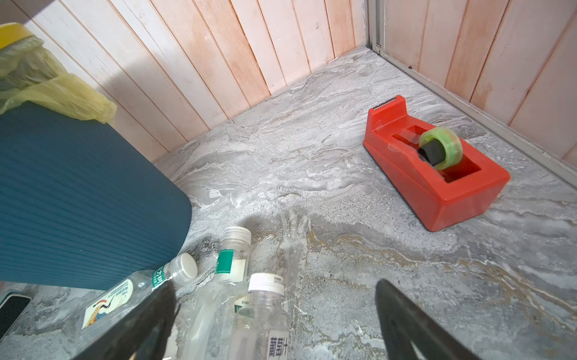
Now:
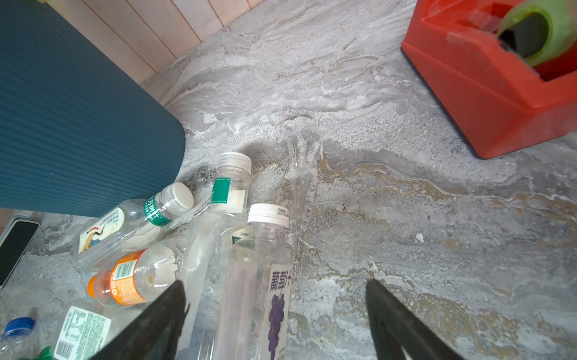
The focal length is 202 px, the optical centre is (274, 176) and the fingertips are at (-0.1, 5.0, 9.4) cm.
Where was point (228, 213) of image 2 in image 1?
[230, 282]
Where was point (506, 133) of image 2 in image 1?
[437, 214]
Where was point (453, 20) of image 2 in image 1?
[391, 134]
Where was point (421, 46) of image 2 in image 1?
[375, 147]
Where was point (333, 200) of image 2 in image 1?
[321, 268]
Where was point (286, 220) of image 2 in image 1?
[281, 287]
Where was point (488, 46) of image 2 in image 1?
[412, 156]
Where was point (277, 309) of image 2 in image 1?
out of view
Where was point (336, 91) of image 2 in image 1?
[318, 175]
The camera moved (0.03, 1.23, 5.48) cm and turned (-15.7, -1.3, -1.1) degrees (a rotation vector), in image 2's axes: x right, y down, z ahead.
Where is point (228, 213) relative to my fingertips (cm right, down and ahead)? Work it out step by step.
Same point in image 1: (230, 282)
Lens distortion: small
Without the rotation = (230, 282) rotated by (15.7, 1.3, 1.1) degrees = (237, 218)
Parallax in x = 237 − 228 = 9 px, too small to triangulate
Depth by eye ≈ 21.7 cm
Right of the camera ≈ -5.0 cm
Down from the camera ≈ 3.8 cm
Offset = (right, down, depth) − fingertips = (-5.0, 3.8, 21.7) − (-0.1, 5.0, 9.4) = (-4.9, -1.2, 12.3) cm
Between the fingers? no
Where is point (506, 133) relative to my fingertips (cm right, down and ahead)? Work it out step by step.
Same point in image 1: (437, 214)
Lens distortion: small
Without the rotation = (437, 214) rotated by (15.7, 1.3, 1.1) degrees = (442, 162)
Parallax in x = 442 − 506 = -64 px
Pixels from centre = 442 − 274 = 168 px
Depth = (focal length × move right − pixels from centre × move ahead) ÷ parallax = (202 × 0.03 − 168 × 5.48) ÷ (-64) = (6.06 − 920.64) ÷ (-64) = -914.58 ÷ (-64) = 14.3 cm
Right of the camera ≈ 16.5 cm
Down from the camera ≈ -2.9 cm
Offset = (right, down, depth) − fingertips = (16.5, -2.9, 14.3) − (-0.1, 5.0, 9.4) = (16.6, -7.9, 4.9) cm
Between the fingers? no
